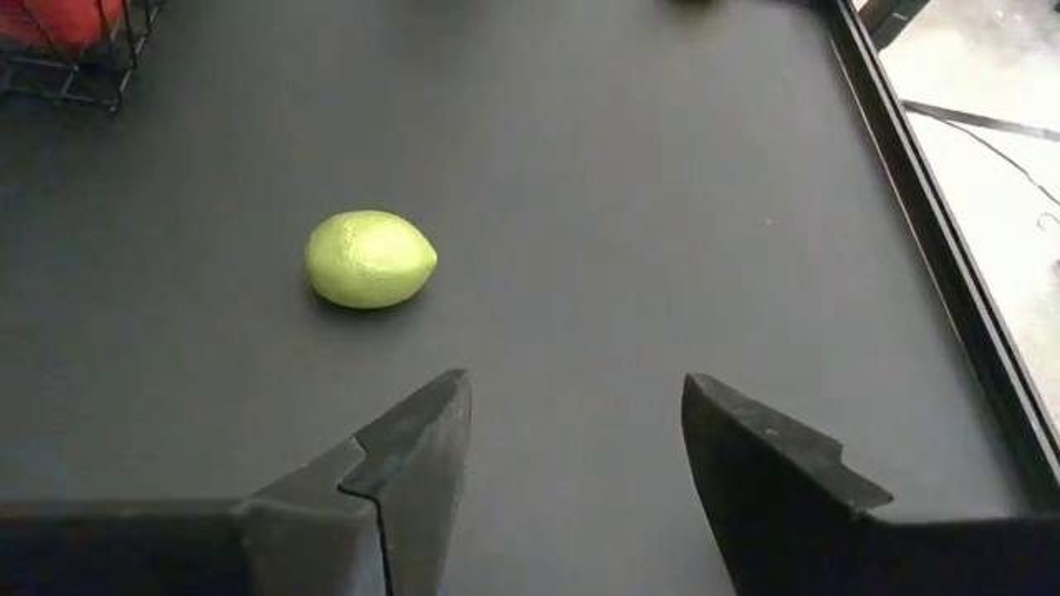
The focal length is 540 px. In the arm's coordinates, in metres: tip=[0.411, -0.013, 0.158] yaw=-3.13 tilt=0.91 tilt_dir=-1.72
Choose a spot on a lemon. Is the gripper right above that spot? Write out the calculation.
Lemon: pixel (370, 254)
Where the gripper would land: (489, 515)
Offset right in the picture ~ -0.066 m
Offset up in the picture ~ 0.103 m
Picture right, in the arm's axes = (cos(yaw), sin(yaw)) = (cos(-3.13), sin(-3.13)) = (-1.000, -0.012)
Picture up, in the arm's axes = (-sin(yaw), cos(yaw)) = (0.012, -1.000)
Move = offset right * picture right + offset up * picture up = -0.066 * (-1.000, -0.012) + 0.103 * (0.012, -1.000) = (0.067, -0.102) m
New position = tip + move = (0.411, -0.013) + (0.067, -0.102) = (0.478, -0.115) m
Distance to move = sqrt(0.067**2 + (-0.102)**2) = 0.122 m
Lined up (within 0.02 m)? 0.122 >= 0.02, so no
